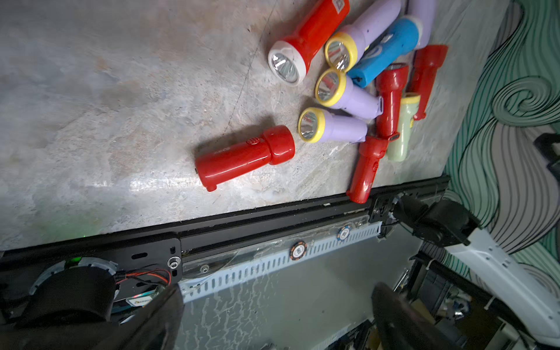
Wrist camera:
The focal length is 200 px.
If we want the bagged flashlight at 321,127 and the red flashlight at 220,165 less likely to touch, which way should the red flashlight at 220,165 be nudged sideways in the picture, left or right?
Left.

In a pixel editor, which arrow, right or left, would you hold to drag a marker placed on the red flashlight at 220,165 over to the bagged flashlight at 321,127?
Right.

